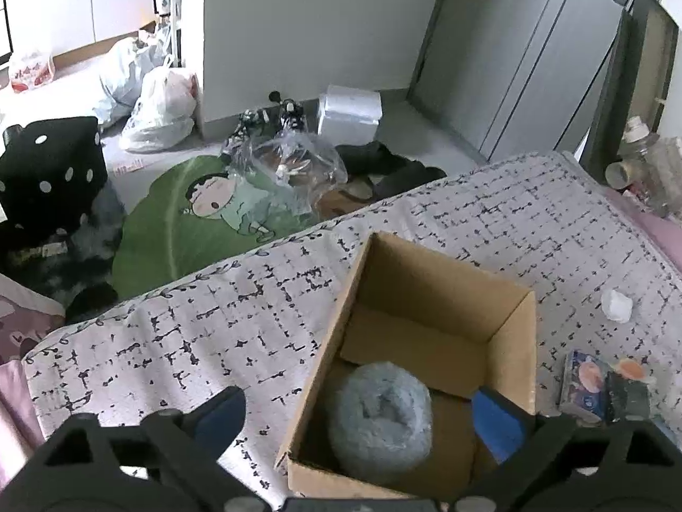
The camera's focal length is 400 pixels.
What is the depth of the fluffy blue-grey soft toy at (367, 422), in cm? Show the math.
Real span ≈ 7.2 cm
Opposite edges: (327, 426), (432, 417)
Apparent span = √((432 − 327)² + (426 − 417)²) = 105 px
Depth = focal length × real span / apparent span = 400 × 7.2 / 105 = 27.4 cm
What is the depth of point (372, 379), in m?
0.267
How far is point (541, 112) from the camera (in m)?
1.118
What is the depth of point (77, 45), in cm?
136.3
